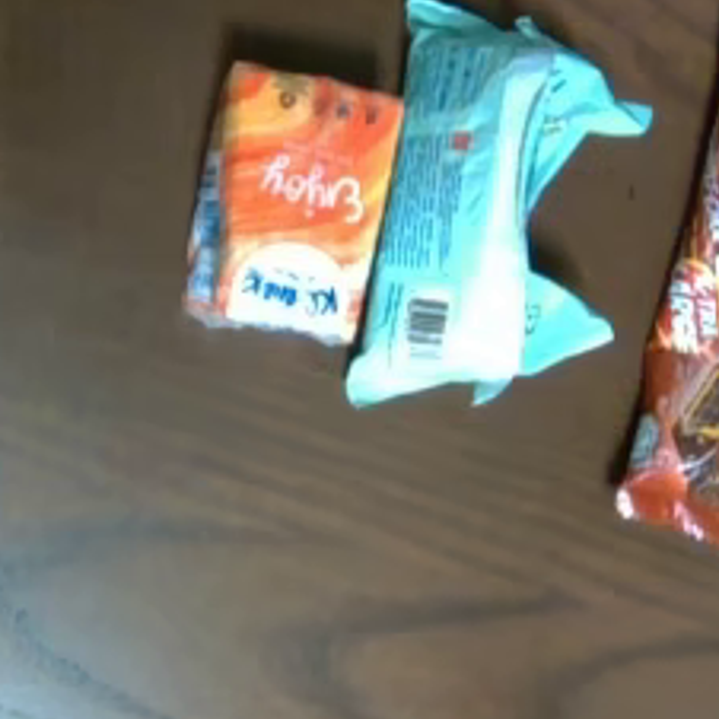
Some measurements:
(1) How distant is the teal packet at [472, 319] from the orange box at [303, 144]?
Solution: 2.9 inches
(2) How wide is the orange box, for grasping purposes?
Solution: 2.1 inches
